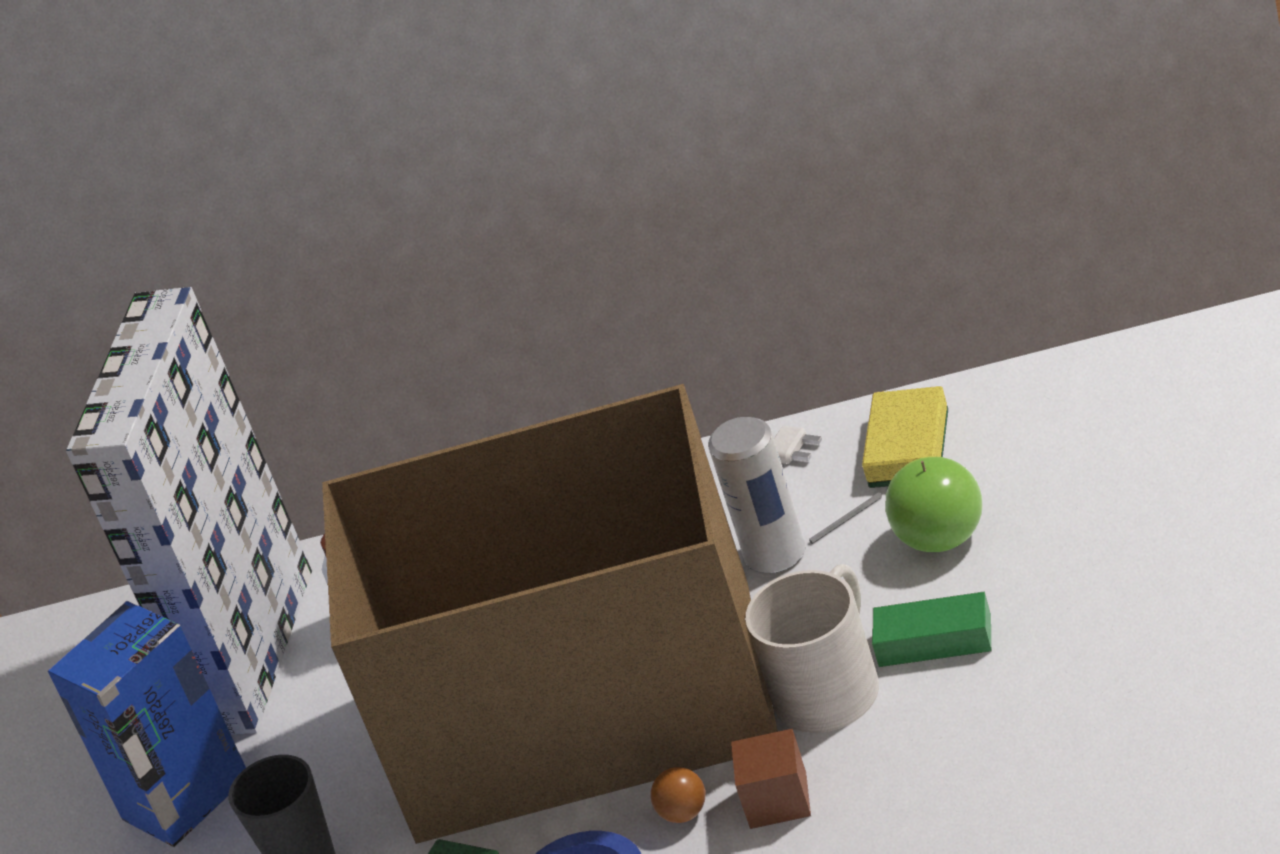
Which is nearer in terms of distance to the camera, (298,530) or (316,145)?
(316,145)

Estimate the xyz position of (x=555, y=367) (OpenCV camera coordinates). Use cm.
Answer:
(-8.2, -5.8, 337.9)

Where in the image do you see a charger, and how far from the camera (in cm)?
[793, 443], 299.6 cm

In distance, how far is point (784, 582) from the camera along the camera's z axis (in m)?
2.744

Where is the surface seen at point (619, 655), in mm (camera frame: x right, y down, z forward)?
(-16, 175, 2657)

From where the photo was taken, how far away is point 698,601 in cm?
263.2

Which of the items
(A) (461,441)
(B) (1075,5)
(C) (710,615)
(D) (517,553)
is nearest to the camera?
(C) (710,615)

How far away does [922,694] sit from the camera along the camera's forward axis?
8.986 ft

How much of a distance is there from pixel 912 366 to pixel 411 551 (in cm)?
76.0

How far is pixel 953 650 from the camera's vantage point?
2.757 m

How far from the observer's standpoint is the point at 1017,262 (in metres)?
3.347

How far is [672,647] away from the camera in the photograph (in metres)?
2.658

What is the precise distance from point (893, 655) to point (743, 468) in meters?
0.196

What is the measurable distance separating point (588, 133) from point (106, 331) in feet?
1.650

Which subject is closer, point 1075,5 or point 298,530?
point 1075,5

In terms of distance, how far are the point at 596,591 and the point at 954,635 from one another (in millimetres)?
313

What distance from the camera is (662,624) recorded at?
8.670 feet

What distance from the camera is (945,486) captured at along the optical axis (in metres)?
2.816
